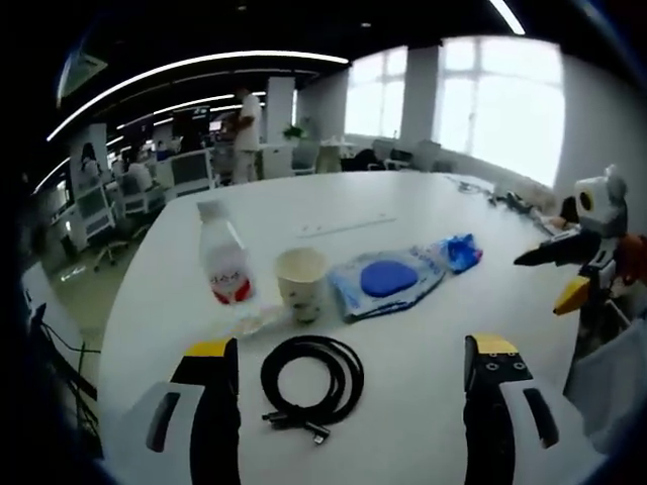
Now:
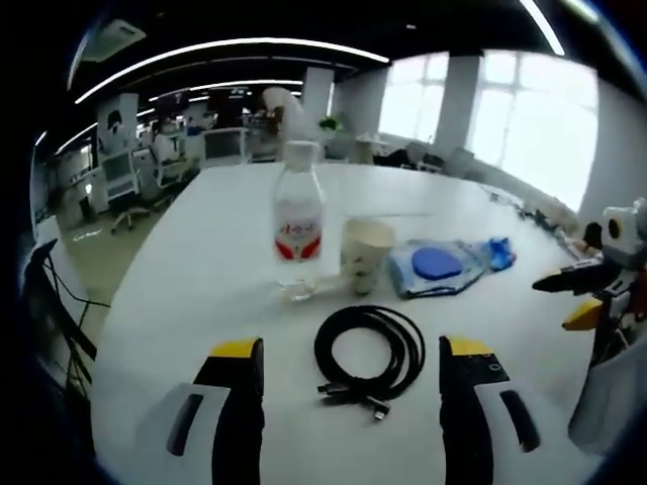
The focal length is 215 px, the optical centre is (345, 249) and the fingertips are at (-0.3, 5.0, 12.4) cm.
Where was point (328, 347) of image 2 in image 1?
[274, 377]
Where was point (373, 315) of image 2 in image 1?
[315, 344]
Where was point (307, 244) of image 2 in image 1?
[238, 288]
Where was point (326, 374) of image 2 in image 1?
[272, 402]
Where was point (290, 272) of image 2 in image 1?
[232, 313]
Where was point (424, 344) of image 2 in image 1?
[362, 368]
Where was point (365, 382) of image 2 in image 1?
[304, 410]
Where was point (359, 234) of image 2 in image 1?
[288, 270]
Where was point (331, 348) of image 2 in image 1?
[277, 377]
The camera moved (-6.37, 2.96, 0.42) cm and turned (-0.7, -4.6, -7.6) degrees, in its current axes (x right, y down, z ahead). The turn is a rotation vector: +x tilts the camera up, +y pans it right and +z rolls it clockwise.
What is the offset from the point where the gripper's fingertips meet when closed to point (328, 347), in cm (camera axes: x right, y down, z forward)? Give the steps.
Same point in image 1: (274, 377)
Lens distortion: too large to triangulate
Estimated depth ≈ 19.4 cm
Right of the camera ≈ -1.7 cm
Down from the camera ≈ 9.7 cm
From the fingertips = (right, down, depth) - fingertips = (-1.7, 9.7, 19.4) - (-0.3, 5.0, 12.4) = (-1.4, 4.7, 7.0) cm
Between the fingers? no
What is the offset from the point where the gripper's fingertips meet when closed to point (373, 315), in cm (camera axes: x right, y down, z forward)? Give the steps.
Same point in image 1: (315, 344)
Lens distortion: too large to triangulate
Estimated depth ≈ 24.0 cm
Right of the camera ≈ 3.3 cm
Down from the camera ≈ 7.7 cm
From the fingertips = (right, down, depth) - fingertips = (3.3, 7.7, 24.0) - (-0.3, 5.0, 12.4) = (3.6, 2.7, 11.6) cm
Between the fingers? no
